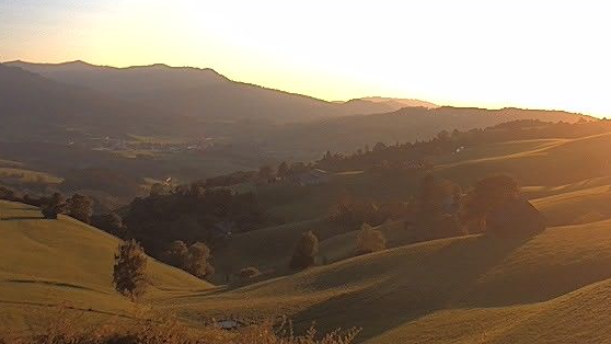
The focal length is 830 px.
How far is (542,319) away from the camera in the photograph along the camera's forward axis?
135ft

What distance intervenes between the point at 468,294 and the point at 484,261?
8.31 metres

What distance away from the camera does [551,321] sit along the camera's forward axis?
40.4m

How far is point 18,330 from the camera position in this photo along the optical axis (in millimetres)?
11735

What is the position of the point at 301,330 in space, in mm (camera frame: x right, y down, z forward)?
(-263, 9679, 50367)

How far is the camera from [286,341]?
11.4 metres

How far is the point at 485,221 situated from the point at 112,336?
2477 inches

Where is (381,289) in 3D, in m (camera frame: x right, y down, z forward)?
(5.38, 8.47, 59.70)

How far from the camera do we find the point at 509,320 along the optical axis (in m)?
43.2

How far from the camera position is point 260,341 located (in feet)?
36.1

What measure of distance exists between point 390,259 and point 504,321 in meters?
28.7

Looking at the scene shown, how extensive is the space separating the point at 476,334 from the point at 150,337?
3296 cm

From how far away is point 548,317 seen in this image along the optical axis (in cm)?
4135

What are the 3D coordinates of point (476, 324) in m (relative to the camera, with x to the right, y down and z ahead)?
(8.90, 8.04, 43.87)

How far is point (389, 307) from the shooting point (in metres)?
54.8

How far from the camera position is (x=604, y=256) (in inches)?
2134

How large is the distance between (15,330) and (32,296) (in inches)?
2175
